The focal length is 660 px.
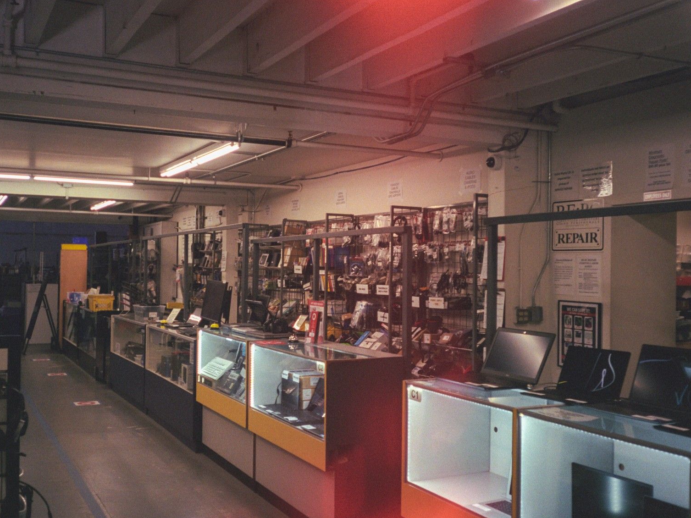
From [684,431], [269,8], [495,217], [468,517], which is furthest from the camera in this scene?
[269,8]

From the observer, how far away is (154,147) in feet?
27.7

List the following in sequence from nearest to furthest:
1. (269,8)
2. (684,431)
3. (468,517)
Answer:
(684,431) < (468,517) < (269,8)

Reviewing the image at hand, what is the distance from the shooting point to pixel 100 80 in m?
4.76

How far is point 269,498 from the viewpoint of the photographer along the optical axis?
4822 millimetres

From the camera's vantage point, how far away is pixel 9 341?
225cm

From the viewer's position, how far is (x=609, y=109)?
564 cm

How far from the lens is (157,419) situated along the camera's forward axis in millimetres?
7121

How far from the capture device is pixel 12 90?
460 cm

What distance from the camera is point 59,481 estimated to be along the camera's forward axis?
5247 millimetres

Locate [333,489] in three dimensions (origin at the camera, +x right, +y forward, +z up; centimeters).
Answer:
(-8, 405, -141)

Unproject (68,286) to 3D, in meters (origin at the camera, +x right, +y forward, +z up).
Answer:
(-5.95, 13.97, -0.59)

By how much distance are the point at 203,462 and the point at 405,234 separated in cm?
299

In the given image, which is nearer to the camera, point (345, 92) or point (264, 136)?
point (345, 92)

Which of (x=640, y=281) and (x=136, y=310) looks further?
(x=136, y=310)

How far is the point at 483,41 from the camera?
13.9ft

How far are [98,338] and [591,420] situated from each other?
8508mm

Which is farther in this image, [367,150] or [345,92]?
[367,150]

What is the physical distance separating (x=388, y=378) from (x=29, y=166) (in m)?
8.11

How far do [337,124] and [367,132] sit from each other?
0.32 m

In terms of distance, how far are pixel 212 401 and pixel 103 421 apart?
2.24m

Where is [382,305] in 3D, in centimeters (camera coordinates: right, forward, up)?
(43, 764, -53)

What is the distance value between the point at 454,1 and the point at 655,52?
165 cm
